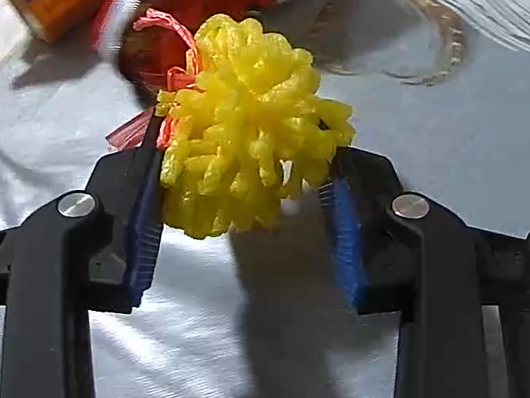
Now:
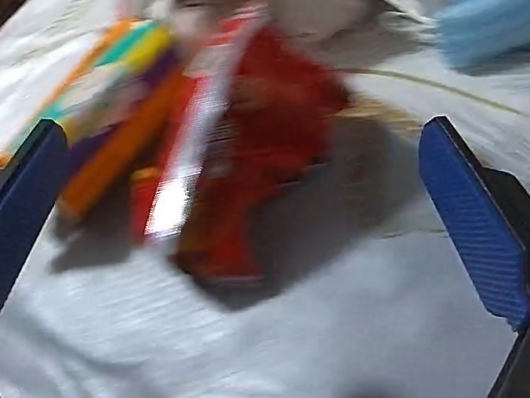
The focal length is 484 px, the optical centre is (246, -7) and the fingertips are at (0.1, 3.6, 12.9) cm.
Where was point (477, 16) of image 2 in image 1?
out of view
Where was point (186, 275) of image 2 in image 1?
[130, 84]
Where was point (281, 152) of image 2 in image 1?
out of view
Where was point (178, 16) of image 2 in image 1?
out of view
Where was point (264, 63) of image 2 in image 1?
out of view
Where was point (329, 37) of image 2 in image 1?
out of view
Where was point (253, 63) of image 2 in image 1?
out of view
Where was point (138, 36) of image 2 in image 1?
out of view
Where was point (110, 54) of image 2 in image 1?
out of view
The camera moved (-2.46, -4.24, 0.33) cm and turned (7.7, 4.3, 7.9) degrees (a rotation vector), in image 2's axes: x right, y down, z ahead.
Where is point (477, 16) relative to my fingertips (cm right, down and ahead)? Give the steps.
In image 1: out of view, so can't triangulate
Estimated depth ≈ 18.5 cm
Right of the camera ≈ 9.6 cm
Down from the camera ≈ 0.9 cm
Offset = (right, down, depth) - fingertips = (9.6, 0.9, 18.5) - (0.1, 3.6, 12.9) = (9.5, -2.7, 5.6) cm
If I closed now, would that point be between the fingertips? no
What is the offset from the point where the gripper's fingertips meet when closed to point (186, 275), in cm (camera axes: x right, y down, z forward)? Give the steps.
In image 1: (130, 84)
Lens distortion: too large to triangulate
Estimated depth ≈ 16.4 cm
Right of the camera ≈ -2.3 cm
Down from the camera ≈ 10.9 cm
Offset = (right, down, depth) - fingertips = (-2.3, 10.9, 16.4) - (0.1, 3.6, 12.9) = (-2.4, 7.3, 3.5) cm
If I closed now, would that point be between the fingertips? no
